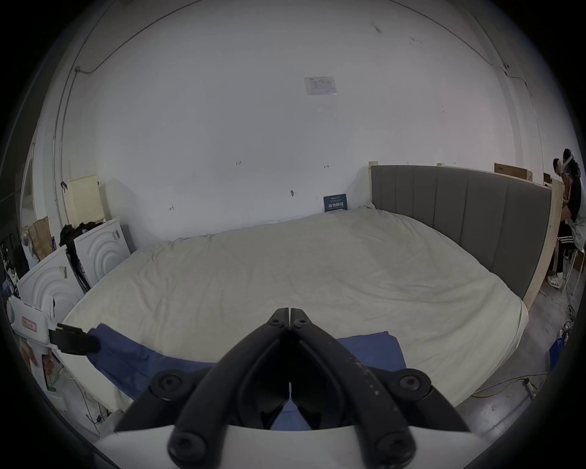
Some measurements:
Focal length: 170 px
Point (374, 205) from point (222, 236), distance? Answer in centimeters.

about 106.4 centimeters

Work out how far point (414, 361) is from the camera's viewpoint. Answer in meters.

about 0.213 meters

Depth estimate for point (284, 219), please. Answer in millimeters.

about 1278 millimeters

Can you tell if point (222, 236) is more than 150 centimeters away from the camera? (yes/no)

no

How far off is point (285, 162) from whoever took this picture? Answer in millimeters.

about 1142 millimeters

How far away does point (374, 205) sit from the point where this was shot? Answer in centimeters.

about 112.8 centimeters

